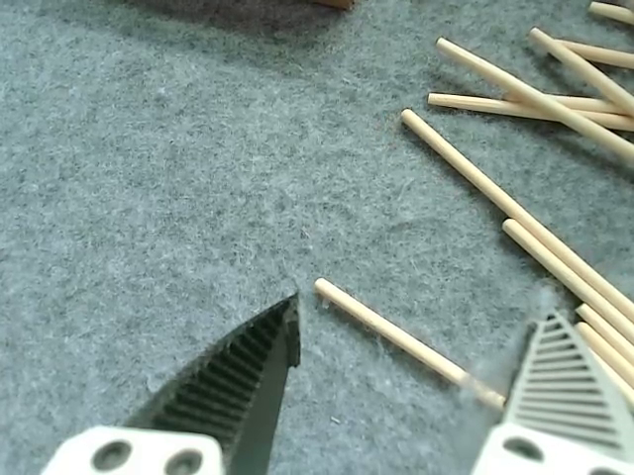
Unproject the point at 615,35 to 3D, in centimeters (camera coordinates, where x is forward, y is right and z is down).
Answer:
(19.4, 13.0, -8.8)

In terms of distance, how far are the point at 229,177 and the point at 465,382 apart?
126mm

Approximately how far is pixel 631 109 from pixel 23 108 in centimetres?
27.4

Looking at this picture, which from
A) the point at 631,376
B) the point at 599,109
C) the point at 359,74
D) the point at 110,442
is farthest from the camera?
the point at 359,74

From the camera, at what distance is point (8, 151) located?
0.217m

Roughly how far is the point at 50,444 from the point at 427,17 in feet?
0.794

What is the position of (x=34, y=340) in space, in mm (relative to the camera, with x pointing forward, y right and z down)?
(186, -118, 43)

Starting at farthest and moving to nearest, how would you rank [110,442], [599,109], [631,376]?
[599,109], [631,376], [110,442]

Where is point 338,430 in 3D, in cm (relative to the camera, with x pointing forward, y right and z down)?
(16.2, 0.8, 7.0)

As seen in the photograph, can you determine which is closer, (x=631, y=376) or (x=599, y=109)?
(x=631, y=376)

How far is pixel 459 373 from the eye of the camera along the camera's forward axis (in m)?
0.160

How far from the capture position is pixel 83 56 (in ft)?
0.749

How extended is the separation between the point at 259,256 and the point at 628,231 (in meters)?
0.143

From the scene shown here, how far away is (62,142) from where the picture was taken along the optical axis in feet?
0.702

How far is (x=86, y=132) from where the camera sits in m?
0.214

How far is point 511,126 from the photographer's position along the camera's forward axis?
188 millimetres

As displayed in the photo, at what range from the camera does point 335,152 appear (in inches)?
7.64

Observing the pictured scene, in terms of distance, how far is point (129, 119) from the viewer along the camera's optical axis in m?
0.213

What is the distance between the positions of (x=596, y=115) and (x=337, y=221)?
0.366 feet

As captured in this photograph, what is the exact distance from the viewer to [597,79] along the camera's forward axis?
0.178 m

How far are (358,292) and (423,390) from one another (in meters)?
0.043

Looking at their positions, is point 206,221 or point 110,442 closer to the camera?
point 110,442

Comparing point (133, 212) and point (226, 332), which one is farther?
point (133, 212)
